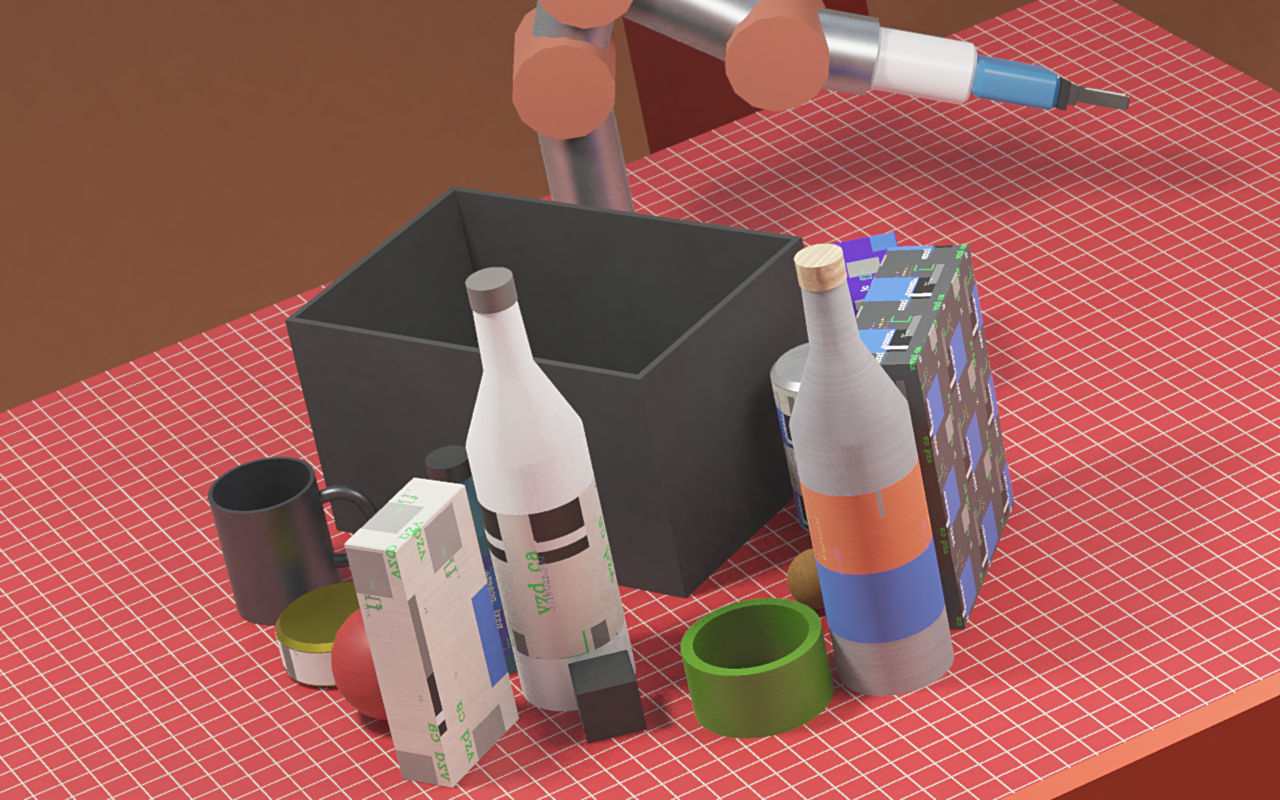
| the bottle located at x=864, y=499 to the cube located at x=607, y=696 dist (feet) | 0.7 |
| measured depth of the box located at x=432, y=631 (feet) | 10.6 |
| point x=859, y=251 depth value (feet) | 11.8 |
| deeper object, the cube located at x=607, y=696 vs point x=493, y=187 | point x=493, y=187 |
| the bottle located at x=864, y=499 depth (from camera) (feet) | 10.5 |
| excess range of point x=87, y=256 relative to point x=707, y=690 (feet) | 8.2 |
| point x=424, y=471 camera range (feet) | 11.5 |
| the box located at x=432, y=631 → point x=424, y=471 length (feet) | 1.0 |
